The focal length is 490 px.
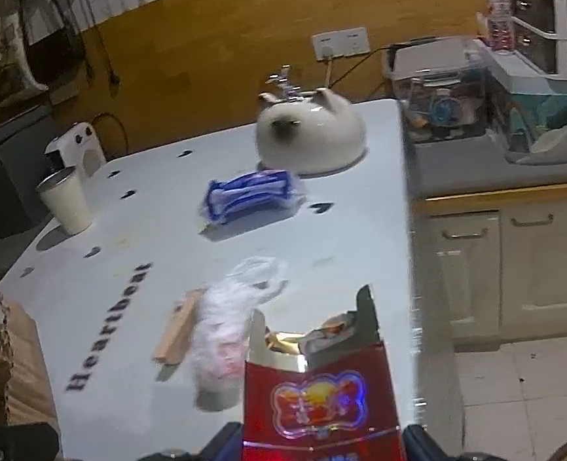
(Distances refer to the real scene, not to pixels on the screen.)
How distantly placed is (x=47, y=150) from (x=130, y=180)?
809 millimetres

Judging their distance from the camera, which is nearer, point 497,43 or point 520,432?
point 520,432

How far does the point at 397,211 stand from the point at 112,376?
377 mm

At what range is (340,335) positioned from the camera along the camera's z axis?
0.14 metres

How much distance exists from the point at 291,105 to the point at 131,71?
1.14m

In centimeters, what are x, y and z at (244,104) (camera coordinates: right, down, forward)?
(-13.7, -43.6, 164.0)

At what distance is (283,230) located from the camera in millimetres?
619

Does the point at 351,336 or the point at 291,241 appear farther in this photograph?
the point at 291,241

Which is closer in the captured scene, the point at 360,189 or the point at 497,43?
the point at 360,189

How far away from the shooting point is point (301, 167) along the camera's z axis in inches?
28.57

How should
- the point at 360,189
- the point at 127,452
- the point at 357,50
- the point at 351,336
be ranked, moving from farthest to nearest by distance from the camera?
the point at 357,50, the point at 360,189, the point at 127,452, the point at 351,336

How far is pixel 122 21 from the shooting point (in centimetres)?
153.9

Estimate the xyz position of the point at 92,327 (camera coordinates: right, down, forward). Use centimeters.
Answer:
(-23.7, 11.2, 56.0)

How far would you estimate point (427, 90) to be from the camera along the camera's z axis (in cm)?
115.3

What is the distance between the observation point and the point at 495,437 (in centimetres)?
103.6

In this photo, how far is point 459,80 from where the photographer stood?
1.12 metres

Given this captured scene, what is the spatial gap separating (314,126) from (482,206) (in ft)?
1.74

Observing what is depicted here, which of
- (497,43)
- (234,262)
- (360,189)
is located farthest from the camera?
(497,43)

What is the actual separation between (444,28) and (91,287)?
50.30 inches

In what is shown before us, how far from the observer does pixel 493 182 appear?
3.310ft

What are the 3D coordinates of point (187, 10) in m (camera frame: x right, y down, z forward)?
(-0.328, -0.744, 1.498)

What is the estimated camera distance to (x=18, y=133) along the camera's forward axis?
1.54 m

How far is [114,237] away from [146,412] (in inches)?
16.14
